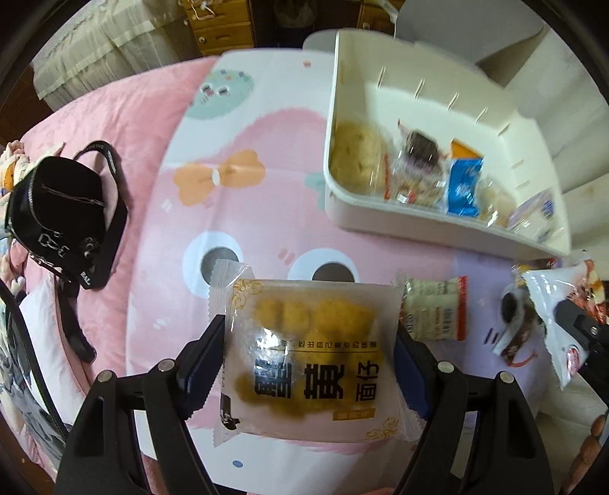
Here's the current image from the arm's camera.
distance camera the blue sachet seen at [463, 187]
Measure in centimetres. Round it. Somewhere near 20 cm.
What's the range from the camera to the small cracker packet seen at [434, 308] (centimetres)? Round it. The small cracker packet seen at [434, 308] sits about 20 cm away.
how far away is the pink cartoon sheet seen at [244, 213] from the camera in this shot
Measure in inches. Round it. 9 in or so.
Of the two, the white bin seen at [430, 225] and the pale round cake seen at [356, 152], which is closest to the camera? The white bin sits closer.
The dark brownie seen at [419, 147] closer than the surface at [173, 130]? yes
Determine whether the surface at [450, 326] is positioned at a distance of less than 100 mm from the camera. no
